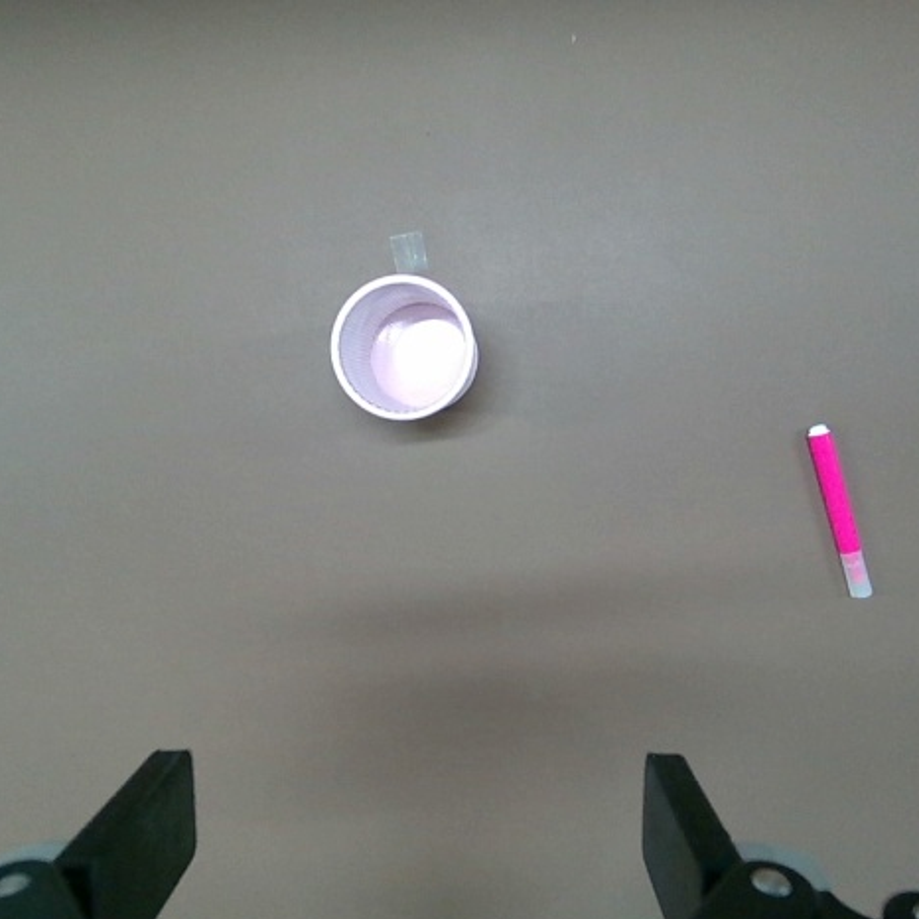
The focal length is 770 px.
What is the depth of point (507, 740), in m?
0.597
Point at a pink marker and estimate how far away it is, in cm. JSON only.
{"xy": [825, 458], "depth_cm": 55.3}
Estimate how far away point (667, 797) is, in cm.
13.0
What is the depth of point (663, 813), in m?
0.132
